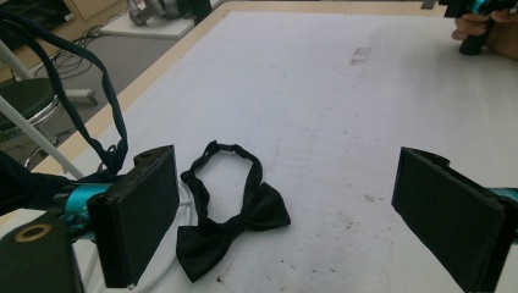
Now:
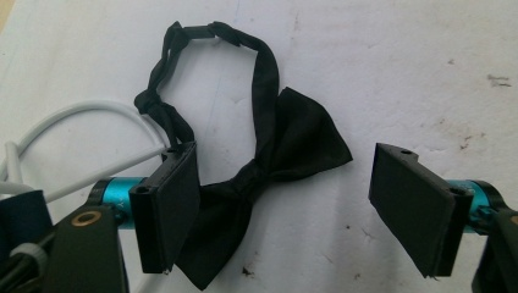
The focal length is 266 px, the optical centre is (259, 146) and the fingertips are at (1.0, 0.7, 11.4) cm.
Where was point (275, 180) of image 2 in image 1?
[248, 227]
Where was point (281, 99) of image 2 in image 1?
[260, 187]
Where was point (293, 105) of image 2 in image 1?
[265, 190]
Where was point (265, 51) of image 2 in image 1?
[257, 163]
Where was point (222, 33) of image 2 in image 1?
[237, 150]
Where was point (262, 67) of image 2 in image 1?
[253, 170]
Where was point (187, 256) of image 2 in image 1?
[188, 260]
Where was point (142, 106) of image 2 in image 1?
[184, 178]
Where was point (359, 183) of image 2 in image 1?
[293, 238]
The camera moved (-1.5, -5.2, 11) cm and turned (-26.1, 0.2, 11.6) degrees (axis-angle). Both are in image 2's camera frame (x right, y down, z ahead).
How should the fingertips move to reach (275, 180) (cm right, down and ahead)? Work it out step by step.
Same point in image 1: (248, 227)
Lens distortion: small
Without the rotation = (248, 227) rotated by (26.1, -0.2, -11.6) degrees = (251, 105)
Shift in y = 105 - 180 = -75 px
Pixels from centre = 105 - 146 = -41 px
Depth = (focal length * move down - pixels from centre * move ahead) / shift = (266 * (-5.2) - (-41) * 11) / (-75) = (-1383.2 - (-451)) / (-75) = -932.2 / (-75) = 12.4 cm
Right of the camera = (x - centre x) * depth / focal length = (275 - 259) * 12.4 / 266 = 0.7 cm
Down from the camera = (y - centre y) * depth / focal length = (180 - 146) * 12.4 / 266 = 1.6 cm
Offset = (right, down, depth) - fingertips = (0.7, 1.6, 12.4) - (1.0, 0.7, 11.4) = (-0.3, 0.9, 1.0) cm
Between the fingers? maybe
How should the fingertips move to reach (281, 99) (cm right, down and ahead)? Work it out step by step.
Same point in image 1: (260, 187)
Lens distortion: small
Without the rotation = (260, 187) rotated by (26.1, -0.2, -11.6) degrees = (255, 63)
Shift in y = 63 - 99 = -36 px
Pixels from centre = 63 - 146 = -83 px
Depth = (focal length * move down - pixels from centre * move ahead) / shift = (266 * (-5.2) - (-83) * 11) / (-36) = (-1383.2 - (-913)) / (-36) = -470.2 / (-36) = 13.1 cm
Right of the camera = (x - centre x) * depth / focal length = (281 - 259) * 13.1 / 266 = 1.1 cm
Down from the camera = (y - centre y) * depth / focal length = (99 - 146) * 13.1 / 266 = -2.3 cm
Offset = (right, down, depth) - fingertips = (1.1, -2.3, 13.1) - (1.0, 0.7, 11.4) = (0.1, -3.0, 1.7) cm
Between the fingers? no
